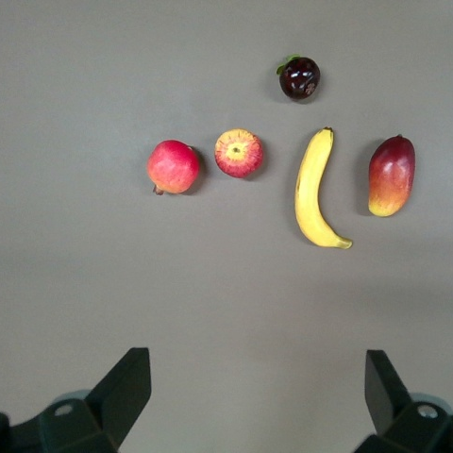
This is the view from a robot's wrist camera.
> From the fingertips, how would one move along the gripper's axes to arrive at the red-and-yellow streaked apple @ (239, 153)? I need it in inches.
2.0 to the left; 5.6 up; 15.0 forward
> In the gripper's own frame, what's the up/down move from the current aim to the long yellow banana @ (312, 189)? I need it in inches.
3.6 up
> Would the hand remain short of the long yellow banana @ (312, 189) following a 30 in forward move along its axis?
Nope.
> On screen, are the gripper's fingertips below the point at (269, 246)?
Yep.
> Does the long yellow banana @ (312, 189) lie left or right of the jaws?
right
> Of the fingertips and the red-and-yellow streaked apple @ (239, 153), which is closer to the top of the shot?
The red-and-yellow streaked apple @ (239, 153).
